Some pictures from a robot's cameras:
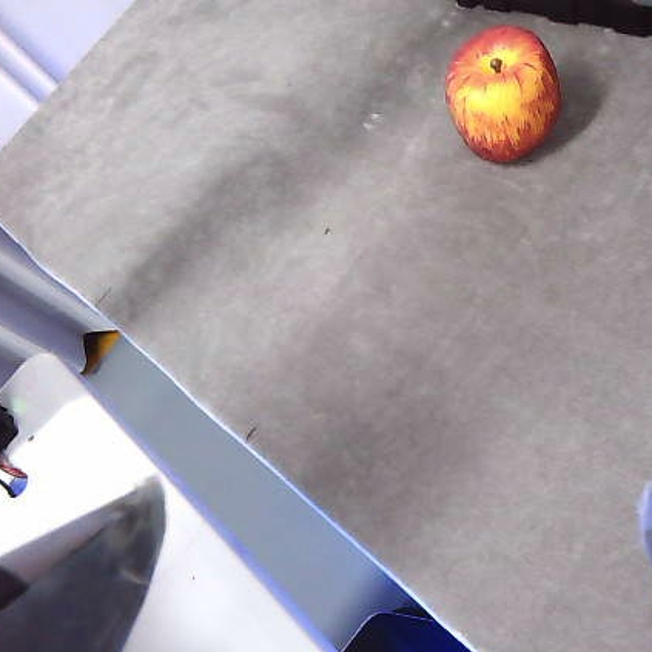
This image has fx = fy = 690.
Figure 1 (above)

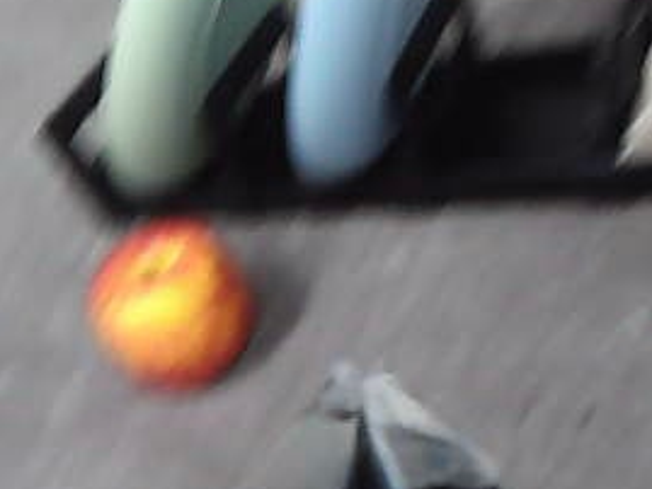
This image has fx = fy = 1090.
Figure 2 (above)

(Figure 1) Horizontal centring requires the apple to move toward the left.
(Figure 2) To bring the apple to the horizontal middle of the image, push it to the right.
